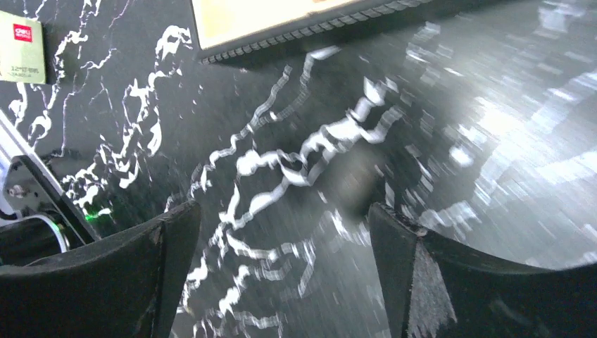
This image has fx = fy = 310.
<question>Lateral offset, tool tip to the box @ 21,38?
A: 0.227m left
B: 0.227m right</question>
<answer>A</answer>
